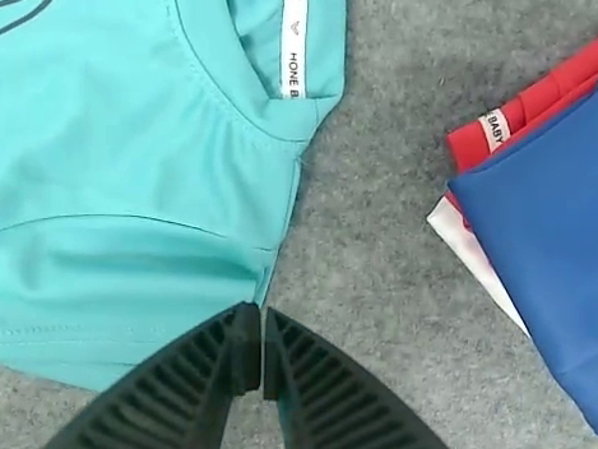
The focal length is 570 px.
The distance separating the surface at x=575, y=166 and the surface at x=339, y=0 is roughly 12 centimetres.
The distance between the lens and the surface at x=339, y=0 is 24 centimetres.
In this image, the depth of the surface at x=575, y=166 is roughly 23 centimetres.
In camera coordinates, the surface at x=503, y=435 has a depth of 30 centimetres.
Seen from the camera, the surface at x=61, y=255 lies at a depth of 24 centimetres.
The straight-line distance between the surface at x=61, y=255 and the surface at x=295, y=103 is 12 centimetres.
